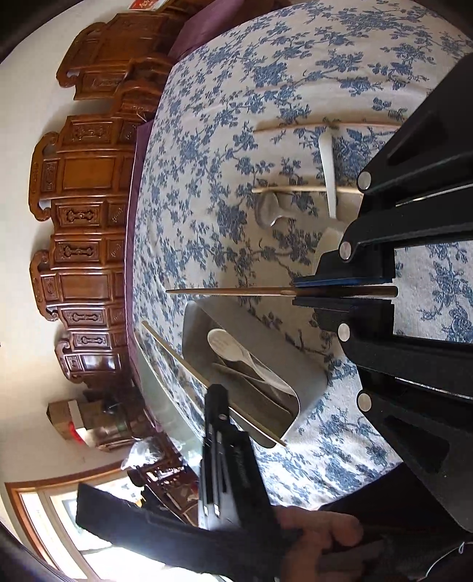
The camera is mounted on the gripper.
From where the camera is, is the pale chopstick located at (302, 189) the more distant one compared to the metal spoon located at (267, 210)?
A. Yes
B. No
B
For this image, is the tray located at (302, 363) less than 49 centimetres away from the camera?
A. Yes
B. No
A
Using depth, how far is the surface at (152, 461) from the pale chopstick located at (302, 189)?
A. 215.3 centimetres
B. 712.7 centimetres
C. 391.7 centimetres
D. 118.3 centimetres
A
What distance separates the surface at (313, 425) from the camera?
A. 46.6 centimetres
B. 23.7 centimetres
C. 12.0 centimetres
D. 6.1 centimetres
B
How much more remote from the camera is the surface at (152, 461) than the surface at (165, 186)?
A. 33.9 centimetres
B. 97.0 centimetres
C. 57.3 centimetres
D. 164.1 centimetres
B
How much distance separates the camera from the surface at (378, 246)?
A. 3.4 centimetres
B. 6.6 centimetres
B
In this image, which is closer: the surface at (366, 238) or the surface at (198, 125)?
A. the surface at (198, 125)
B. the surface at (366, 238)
B
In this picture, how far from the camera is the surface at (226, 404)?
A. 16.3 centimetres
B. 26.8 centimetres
A
